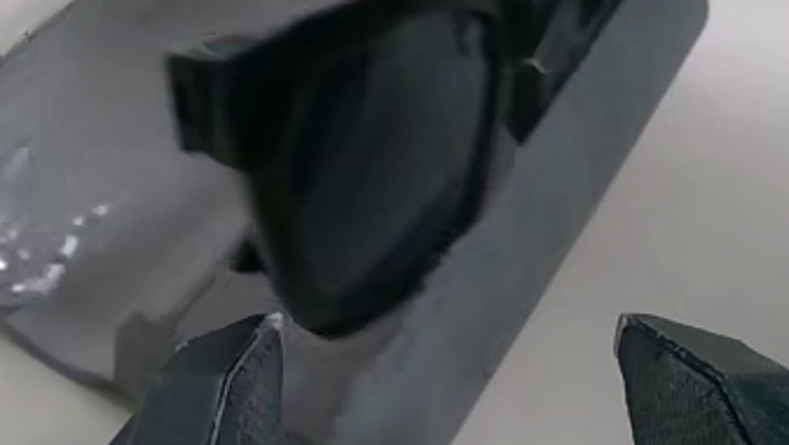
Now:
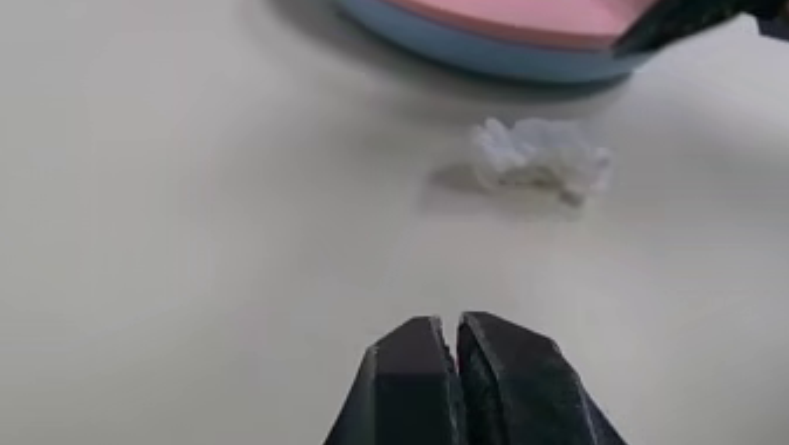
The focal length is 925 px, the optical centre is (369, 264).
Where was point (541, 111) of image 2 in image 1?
out of view
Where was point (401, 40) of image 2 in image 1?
out of view
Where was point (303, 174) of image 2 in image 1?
out of view
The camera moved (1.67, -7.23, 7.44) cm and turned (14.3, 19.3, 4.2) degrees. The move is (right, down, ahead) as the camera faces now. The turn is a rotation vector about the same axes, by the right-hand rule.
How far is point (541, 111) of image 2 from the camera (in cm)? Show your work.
Same point in image 1: out of view, so can't triangulate
Depth ≈ 40.6 cm
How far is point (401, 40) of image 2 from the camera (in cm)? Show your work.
Same point in image 1: out of view, so can't triangulate
Depth ≈ 42.6 cm
